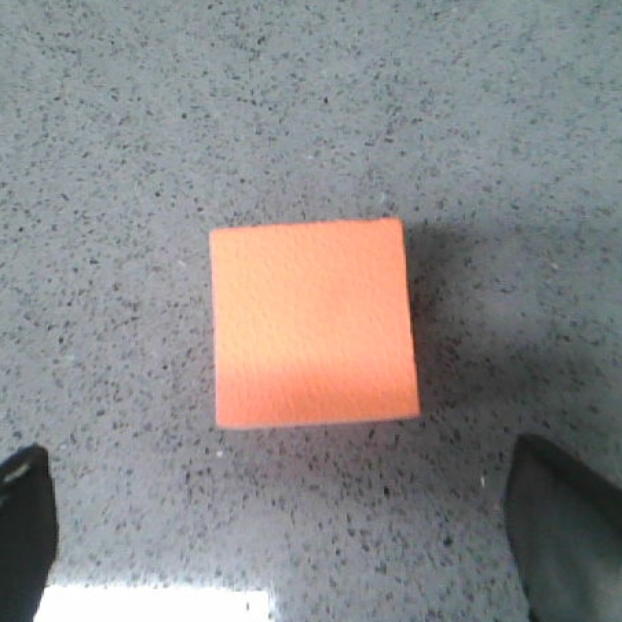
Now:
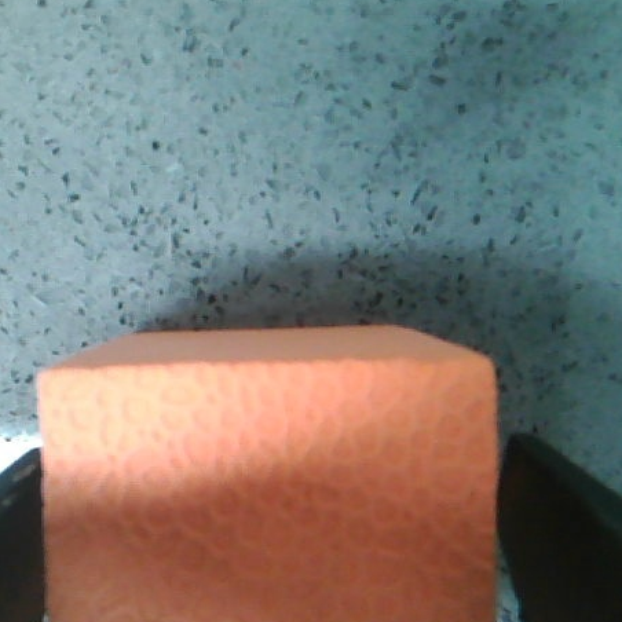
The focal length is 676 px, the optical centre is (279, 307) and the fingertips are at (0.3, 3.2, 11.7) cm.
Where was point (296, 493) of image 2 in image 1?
[319, 277]
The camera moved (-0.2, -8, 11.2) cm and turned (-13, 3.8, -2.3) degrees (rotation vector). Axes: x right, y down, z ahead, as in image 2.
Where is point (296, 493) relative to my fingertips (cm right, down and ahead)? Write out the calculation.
Match in image 1: (319, 277)
Lens distortion: small
Corrected for the turn = (319, 277) rotated by (13, -3.8, 2.3) degrees = (279, 120)
Disparity in y = 120 - 493 = -373 px
Pixels from centre = 120 - 307 = -187 px
Depth = (focal length * move down - pixels from centre * move ahead) / disparity = (676 * (-8) - (-187) * 11.2) / (-373) = (-5408 - (-2094.4)) / (-373) = -3313.6 / (-373) = 8.9 cm
Right of the camera = (x - centre x) * depth / focal length = (296 - 279) * 8.9 / 676 = 0.2 cm
Down from the camera = (y - centre y) * depth / focal length = (493 - 307) * 8.9 / 676 = 2.4 cm
Offset = (right, down, depth) - fingertips = (0.2, 2.4, 8.9) - (0.3, 3.2, 11.7) = (-0.1, -0.8, -2.8) cm
Would closing now pinch that exact spot? maybe
